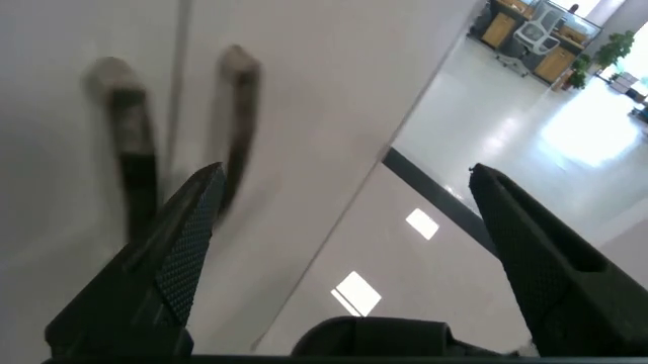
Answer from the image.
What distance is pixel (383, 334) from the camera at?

27.9 cm

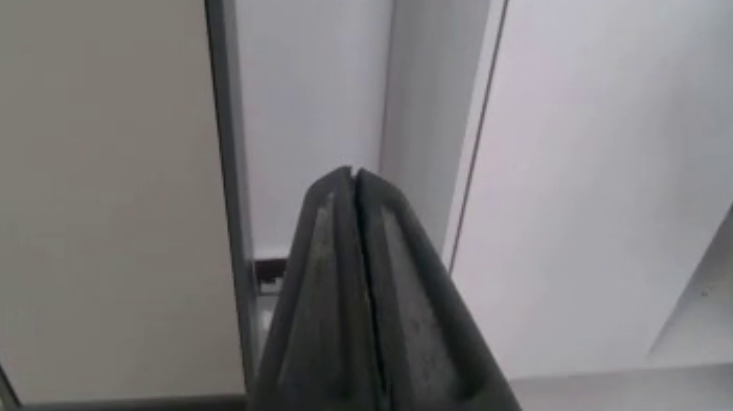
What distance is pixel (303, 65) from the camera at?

83.5 cm

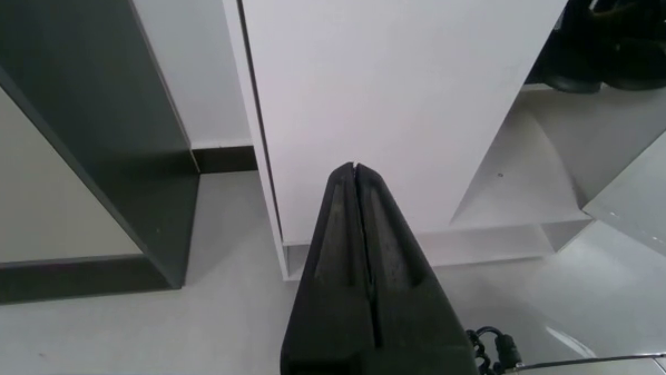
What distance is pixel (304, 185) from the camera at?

44.7 cm

